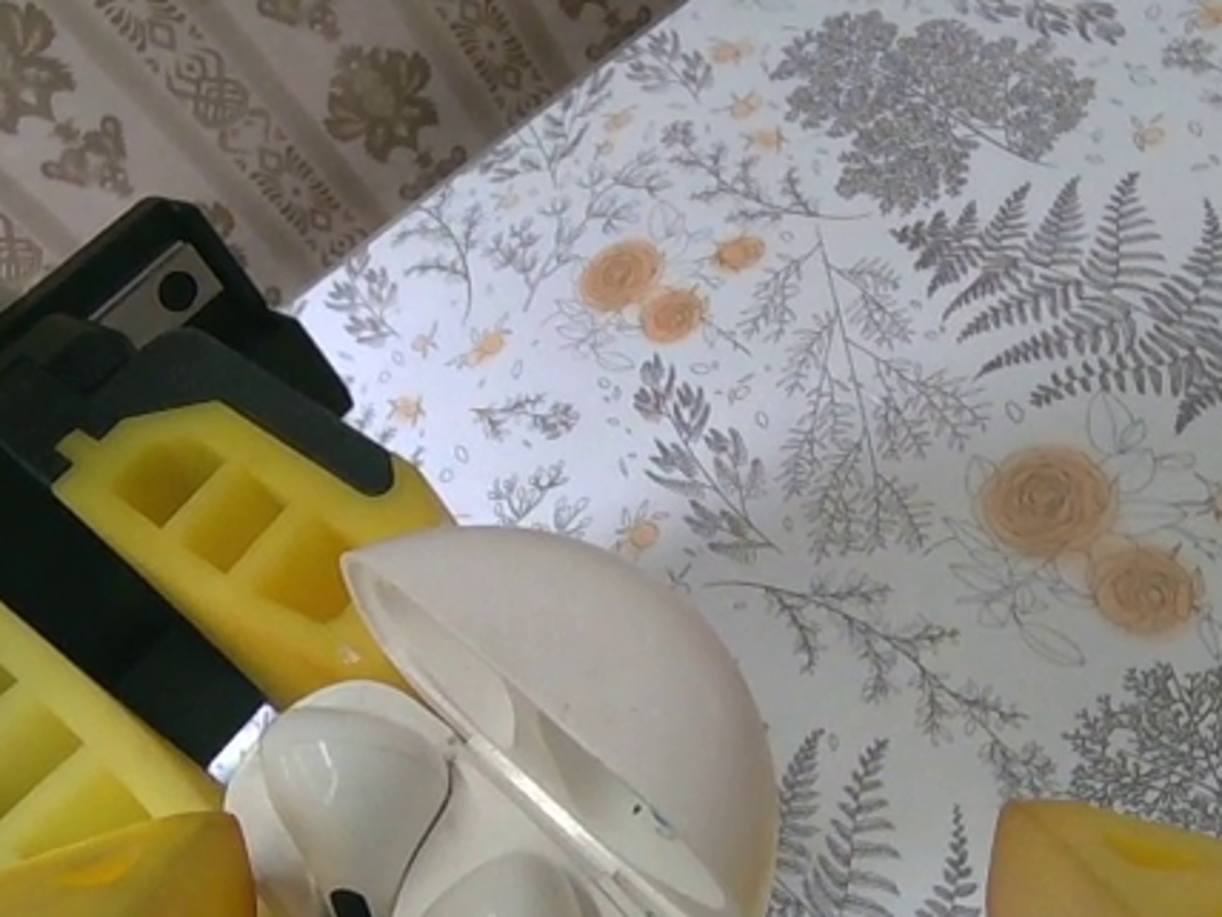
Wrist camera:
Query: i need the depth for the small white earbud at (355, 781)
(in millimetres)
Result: Close to 92 millimetres.
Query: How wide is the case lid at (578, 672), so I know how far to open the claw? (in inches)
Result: Roughly 0.8 inches.
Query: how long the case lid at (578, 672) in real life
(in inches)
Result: Roughly 1.5 inches.
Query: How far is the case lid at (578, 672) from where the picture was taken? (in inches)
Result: The camera is 3.2 inches from the case lid at (578, 672).
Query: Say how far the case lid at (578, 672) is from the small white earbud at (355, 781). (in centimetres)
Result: About 2.4 centimetres, straight-line.
